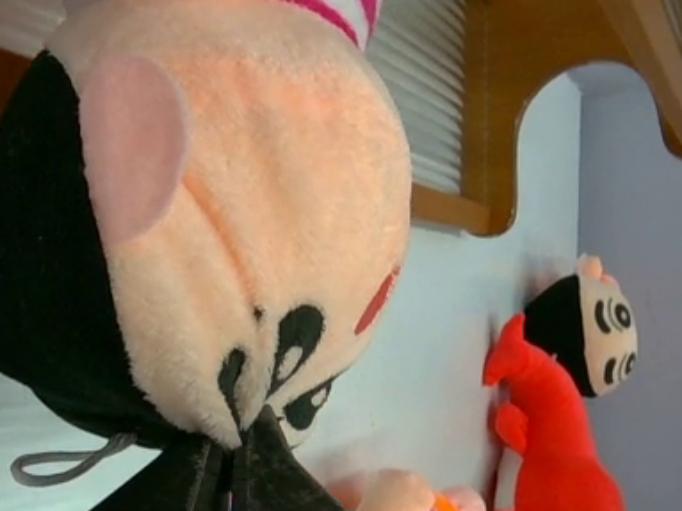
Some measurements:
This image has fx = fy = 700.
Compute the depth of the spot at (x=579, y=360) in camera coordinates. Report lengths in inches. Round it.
approx. 25 inches
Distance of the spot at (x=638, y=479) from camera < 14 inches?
no
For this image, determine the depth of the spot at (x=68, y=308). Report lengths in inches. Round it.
approx. 4 inches
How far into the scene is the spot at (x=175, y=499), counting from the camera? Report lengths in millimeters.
approx. 85 millimeters
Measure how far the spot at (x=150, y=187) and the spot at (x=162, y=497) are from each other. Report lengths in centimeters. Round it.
approx. 5 centimeters
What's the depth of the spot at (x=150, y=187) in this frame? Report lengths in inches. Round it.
approx. 4 inches
